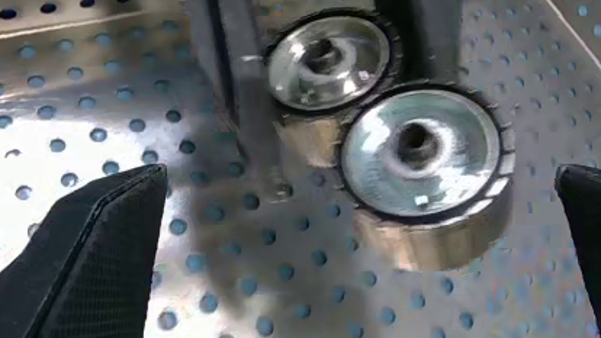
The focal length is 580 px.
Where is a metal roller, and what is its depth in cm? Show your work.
Location: (427, 160)
Endpoints: (426, 86), (426, 269)
Size in pixels = 269 - 86 = 183 px
Actual size ≈ 3.8 cm
Depth = focal length × actual size / size in pixels = 580 × 3.8 / 183 = 12.0 cm
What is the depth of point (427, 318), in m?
0.201
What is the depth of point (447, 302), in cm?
20.7
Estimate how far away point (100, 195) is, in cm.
8.1
